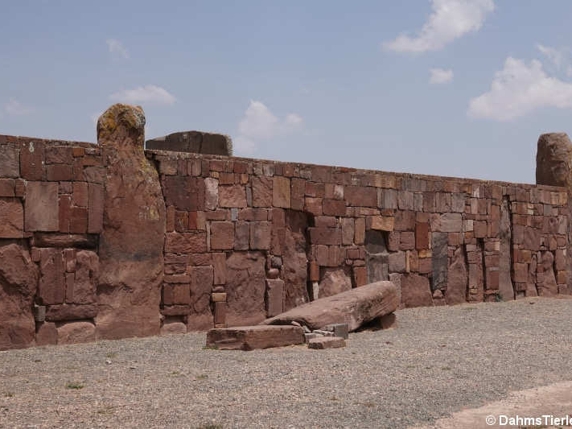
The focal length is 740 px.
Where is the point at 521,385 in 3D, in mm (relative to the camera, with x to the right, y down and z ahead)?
(2226, 1618, 6977)

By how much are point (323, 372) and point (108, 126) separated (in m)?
4.90

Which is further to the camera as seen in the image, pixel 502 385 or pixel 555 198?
pixel 555 198

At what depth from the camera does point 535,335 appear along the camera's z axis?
410 inches

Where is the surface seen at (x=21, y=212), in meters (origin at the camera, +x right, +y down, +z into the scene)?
(-3.35, -0.02, 9.48)

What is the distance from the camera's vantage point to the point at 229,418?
574cm

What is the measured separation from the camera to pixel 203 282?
438 inches

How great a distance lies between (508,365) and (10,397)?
503 cm

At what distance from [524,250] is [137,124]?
31.9 ft

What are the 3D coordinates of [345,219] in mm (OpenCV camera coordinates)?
(1051, 85, 13093)

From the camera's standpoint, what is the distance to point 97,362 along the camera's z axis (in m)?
8.34

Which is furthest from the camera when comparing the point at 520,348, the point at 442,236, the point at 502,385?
the point at 442,236

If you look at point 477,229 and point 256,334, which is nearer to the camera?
point 256,334

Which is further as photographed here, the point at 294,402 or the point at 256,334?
the point at 256,334

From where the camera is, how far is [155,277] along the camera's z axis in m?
10.6

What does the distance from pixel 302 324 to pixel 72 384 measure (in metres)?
3.84

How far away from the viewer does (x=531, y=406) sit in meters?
6.11

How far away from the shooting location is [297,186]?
12.3 metres

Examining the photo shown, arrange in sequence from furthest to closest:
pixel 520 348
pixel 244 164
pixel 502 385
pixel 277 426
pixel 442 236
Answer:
pixel 442 236, pixel 244 164, pixel 520 348, pixel 502 385, pixel 277 426

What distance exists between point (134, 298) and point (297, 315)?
229 cm

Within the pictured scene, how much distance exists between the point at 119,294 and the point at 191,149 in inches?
140

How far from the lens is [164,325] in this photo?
1075cm

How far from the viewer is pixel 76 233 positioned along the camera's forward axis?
32.3 feet
